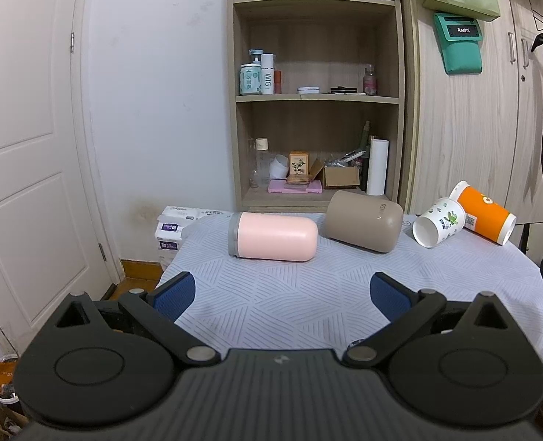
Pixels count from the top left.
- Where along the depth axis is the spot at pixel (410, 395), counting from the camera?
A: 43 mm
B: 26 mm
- A
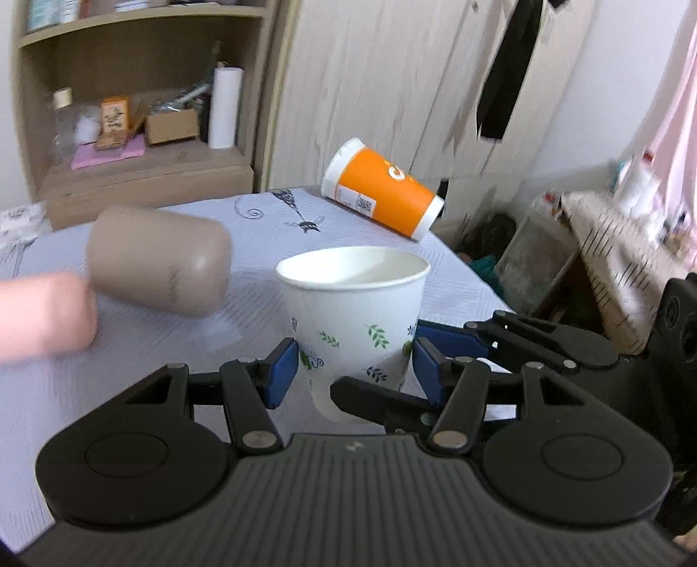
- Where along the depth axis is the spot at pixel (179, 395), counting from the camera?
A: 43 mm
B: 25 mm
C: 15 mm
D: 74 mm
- D
